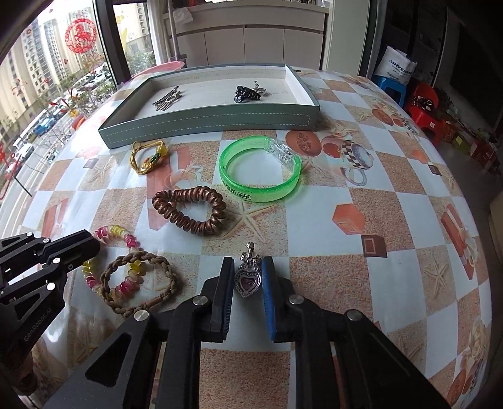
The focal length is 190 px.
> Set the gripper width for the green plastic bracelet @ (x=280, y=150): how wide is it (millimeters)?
72 mm.
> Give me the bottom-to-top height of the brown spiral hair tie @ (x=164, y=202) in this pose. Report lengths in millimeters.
23 mm.
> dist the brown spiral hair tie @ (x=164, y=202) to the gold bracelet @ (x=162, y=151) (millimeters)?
86 mm.
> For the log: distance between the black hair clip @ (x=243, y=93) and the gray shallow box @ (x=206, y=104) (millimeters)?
56 mm.
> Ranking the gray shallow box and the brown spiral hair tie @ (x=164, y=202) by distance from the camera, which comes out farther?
The gray shallow box.
